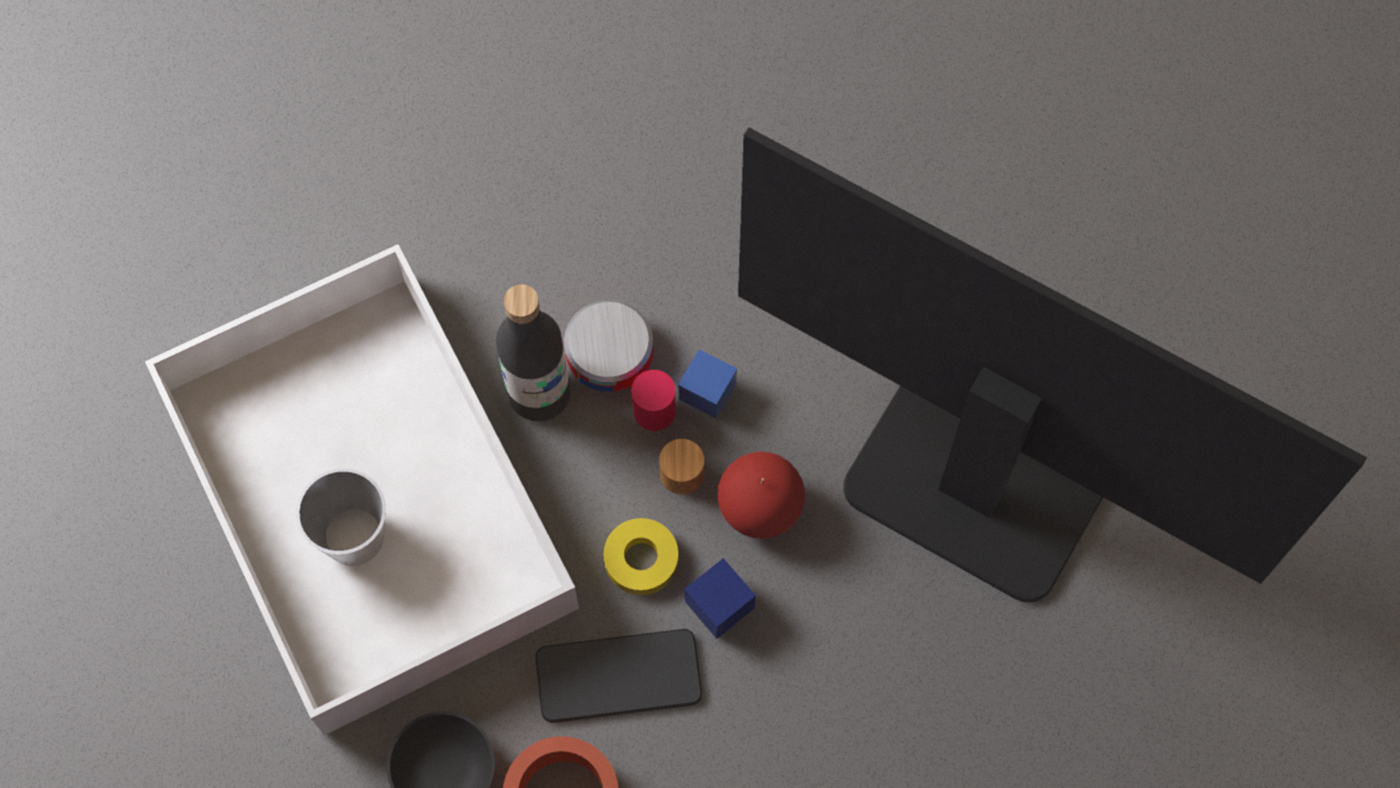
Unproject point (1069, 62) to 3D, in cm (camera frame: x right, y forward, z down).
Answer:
(37.7, 231.2, -33.8)

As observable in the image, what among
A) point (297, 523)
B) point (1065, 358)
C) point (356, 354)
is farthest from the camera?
point (356, 354)

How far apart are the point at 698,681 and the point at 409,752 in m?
0.270

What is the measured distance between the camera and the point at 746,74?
7.571ft

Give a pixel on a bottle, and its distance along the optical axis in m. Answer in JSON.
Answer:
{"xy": [532, 357], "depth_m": 2.036}

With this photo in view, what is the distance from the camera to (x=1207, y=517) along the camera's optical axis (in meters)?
1.917

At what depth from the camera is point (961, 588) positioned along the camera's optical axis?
212.1 centimetres

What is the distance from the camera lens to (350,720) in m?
2.073

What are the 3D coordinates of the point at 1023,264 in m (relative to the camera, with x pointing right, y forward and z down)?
(0.319, 2.234, -0.128)

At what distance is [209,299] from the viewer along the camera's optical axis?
7.294 ft

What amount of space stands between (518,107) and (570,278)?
7.72 inches

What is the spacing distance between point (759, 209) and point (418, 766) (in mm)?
606

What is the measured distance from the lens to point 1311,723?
6.810ft

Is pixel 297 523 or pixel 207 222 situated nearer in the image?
pixel 297 523

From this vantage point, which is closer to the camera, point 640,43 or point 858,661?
point 858,661

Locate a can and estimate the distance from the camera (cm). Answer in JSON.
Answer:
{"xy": [608, 345], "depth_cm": 216.8}

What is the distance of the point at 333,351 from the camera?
7.221 feet

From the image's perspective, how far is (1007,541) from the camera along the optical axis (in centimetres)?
212.6

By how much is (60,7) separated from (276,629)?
0.736 meters
